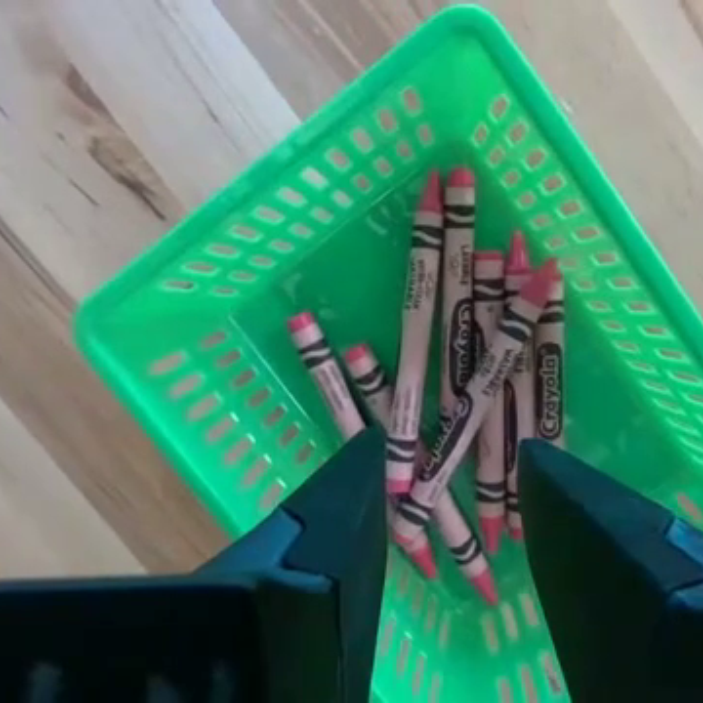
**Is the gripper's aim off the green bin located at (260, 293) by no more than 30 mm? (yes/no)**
no

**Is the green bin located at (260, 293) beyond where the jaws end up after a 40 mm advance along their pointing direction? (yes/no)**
yes

